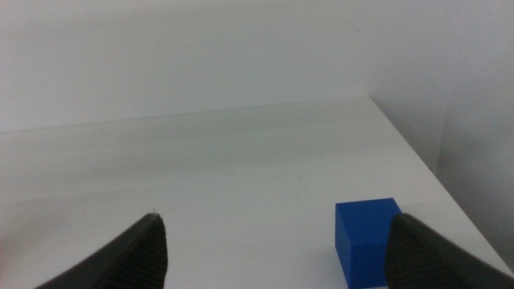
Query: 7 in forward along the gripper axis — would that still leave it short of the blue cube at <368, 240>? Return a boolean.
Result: False
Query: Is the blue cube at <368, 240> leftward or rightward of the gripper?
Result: Should be right.
